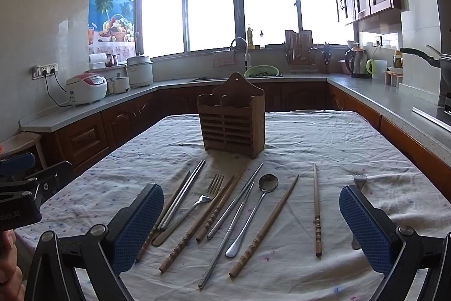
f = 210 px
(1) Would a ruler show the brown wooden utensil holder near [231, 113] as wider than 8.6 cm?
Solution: Yes.
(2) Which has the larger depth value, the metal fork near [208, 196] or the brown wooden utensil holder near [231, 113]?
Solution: brown wooden utensil holder
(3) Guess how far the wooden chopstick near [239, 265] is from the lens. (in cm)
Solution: 20.1
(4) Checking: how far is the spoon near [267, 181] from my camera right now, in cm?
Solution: 35.9
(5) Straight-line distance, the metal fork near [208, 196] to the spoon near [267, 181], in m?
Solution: 0.105
